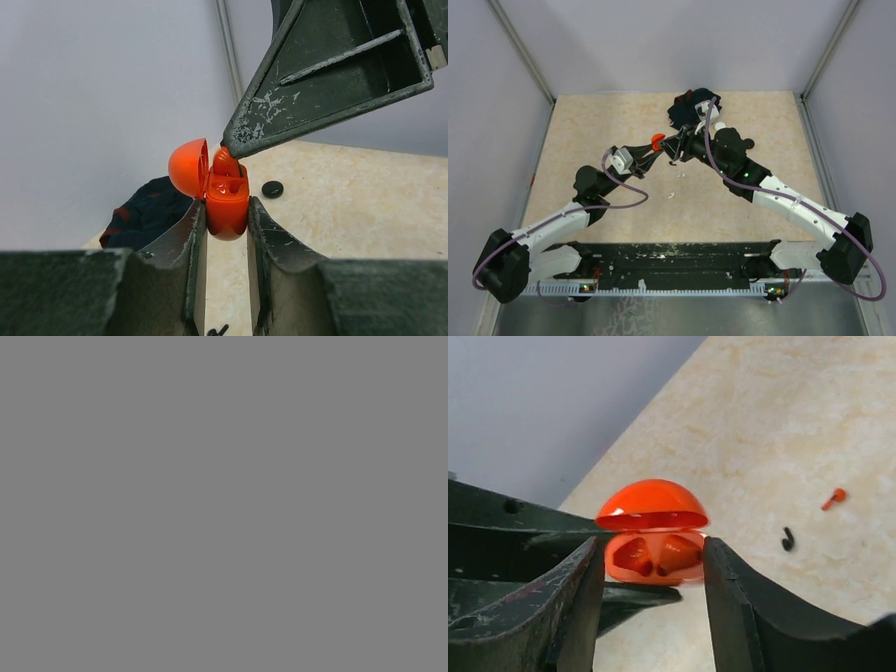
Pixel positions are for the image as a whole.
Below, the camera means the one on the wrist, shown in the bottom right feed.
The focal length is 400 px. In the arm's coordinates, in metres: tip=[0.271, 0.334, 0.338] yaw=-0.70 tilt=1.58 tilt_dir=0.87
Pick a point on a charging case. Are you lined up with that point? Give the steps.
Charging case: pixel (653, 565)
Where the gripper would land if lowered straight down: (666, 553)
Offset right in the picture ~ -0.007 m
Offset up in the picture ~ -0.002 m
Picture right, in the arm's axes = (cos(yaw), sin(yaw)) = (cos(-0.70), sin(-0.70)) = (0.765, -0.644)
Picture up, in the arm's axes = (-sin(yaw), cos(yaw)) = (0.644, 0.765)
Move = offset right * picture right + offset up * picture up = -0.007 * (0.765, -0.644) + (-0.002) * (0.644, 0.765) = (-0.007, 0.003) m
New position = tip + move = (0.271, 0.334) + (-0.007, 0.003) = (0.264, 0.337) m
Length of the move = sqrt((-0.007)**2 + 0.003**2) = 0.008 m
Lined up (within 0.02 m)? 0.008 < 0.02, so yes
